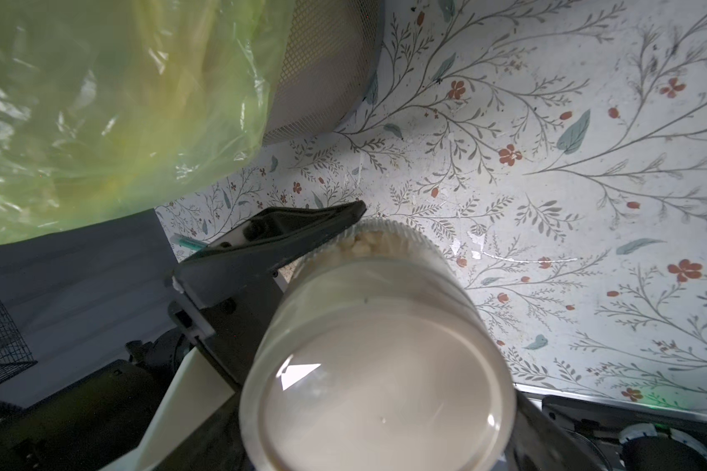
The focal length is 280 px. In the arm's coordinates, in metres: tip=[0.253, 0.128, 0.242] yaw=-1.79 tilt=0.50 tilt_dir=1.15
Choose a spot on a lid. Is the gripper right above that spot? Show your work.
Lid: at (383, 409)
Where the gripper would land: (383, 404)
Offset right in the image ≈ 0.005 m
Offset up in the image ≈ 0.010 m
Image right, in the arm's axes = (cos(yaw), sin(yaw)) = (cos(-1.79), sin(-1.79)) = (-0.217, -0.976)
Image up, in the arm's axes = (-sin(yaw), cos(yaw)) = (0.976, -0.217)
Move = offset right * image right + offset up * image up = 0.005 * (-0.217, -0.976) + 0.010 * (0.976, -0.217) = (0.009, -0.007) m
Goal = tip + move = (0.253, 0.128) + (0.009, -0.007) = (0.262, 0.121) m
Distance to move = sqrt(0.009^2 + (-0.007)^2) = 0.011 m
Lined up (within 0.02 m)? 0.011 < 0.02, so yes
